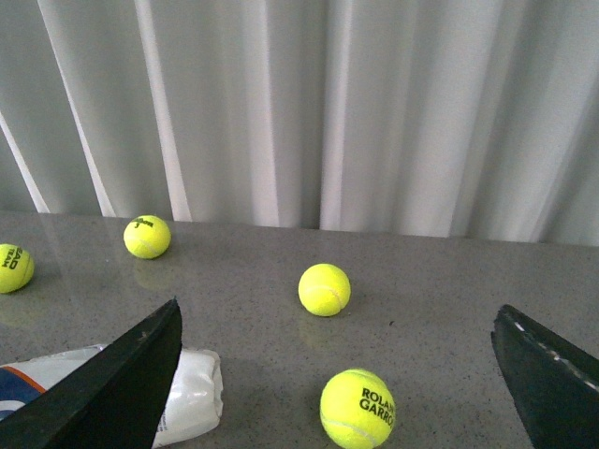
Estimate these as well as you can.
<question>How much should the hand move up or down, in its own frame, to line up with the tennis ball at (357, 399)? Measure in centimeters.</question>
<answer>Down: 20.9 centimeters</answer>
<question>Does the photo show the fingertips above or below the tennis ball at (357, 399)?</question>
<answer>Above</answer>
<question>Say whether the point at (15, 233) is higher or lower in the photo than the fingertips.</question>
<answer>Higher</answer>
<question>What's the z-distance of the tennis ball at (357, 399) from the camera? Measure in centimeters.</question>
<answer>31.0 centimeters</answer>
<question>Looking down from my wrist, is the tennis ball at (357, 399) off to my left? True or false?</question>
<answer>False</answer>
